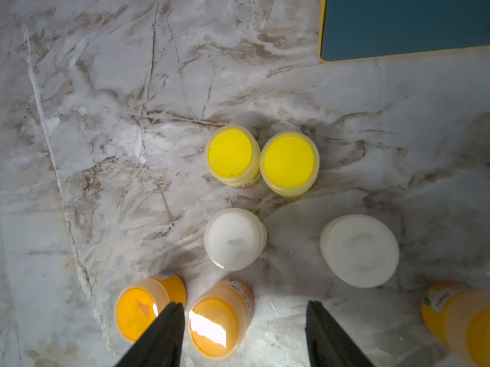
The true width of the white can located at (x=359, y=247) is 3.4 centimetres.
